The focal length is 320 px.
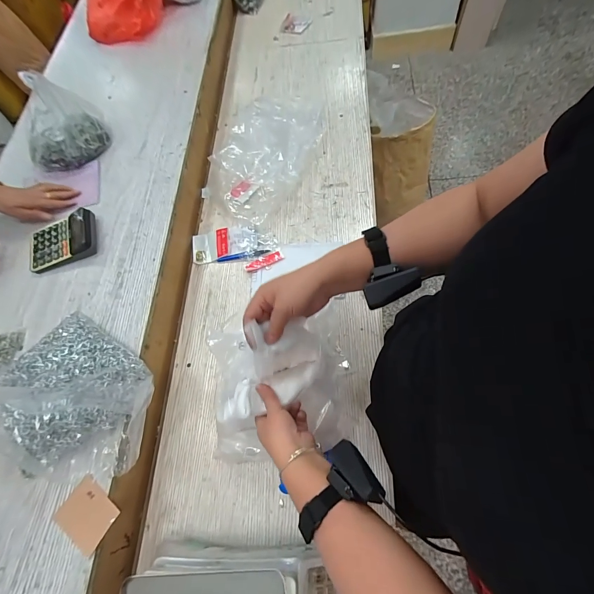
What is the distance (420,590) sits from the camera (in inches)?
10.07

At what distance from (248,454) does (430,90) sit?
2.245 metres

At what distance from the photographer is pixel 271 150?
0.772m

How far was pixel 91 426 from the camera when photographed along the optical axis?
1.625 feet

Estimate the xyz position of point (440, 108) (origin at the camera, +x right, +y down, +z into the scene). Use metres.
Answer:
(0.838, -1.103, 1.892)

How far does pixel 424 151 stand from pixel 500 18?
1727mm

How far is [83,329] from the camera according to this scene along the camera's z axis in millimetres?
559

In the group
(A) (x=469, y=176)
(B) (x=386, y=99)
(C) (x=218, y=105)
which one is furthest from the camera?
(A) (x=469, y=176)

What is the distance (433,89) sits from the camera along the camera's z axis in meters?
1.936

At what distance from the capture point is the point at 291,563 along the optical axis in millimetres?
429

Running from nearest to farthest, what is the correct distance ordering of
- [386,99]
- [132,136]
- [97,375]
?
[97,375], [132,136], [386,99]

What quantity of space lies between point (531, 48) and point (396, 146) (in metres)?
1.793

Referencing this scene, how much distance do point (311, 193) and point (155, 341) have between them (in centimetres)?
49.3

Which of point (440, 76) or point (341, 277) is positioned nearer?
point (341, 277)

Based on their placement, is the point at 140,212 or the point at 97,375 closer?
the point at 97,375

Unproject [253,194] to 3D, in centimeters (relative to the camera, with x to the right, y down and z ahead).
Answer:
(-10.6, -24.9, 77.9)

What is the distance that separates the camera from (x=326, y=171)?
0.809m

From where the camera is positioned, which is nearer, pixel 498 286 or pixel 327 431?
pixel 498 286

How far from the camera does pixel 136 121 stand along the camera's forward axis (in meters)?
0.811

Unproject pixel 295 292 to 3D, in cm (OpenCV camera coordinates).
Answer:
(-0.2, -0.6, 41.0)

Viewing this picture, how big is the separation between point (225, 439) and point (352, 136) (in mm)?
772

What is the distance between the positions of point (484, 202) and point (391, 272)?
132mm

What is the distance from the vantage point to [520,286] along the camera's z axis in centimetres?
26.3
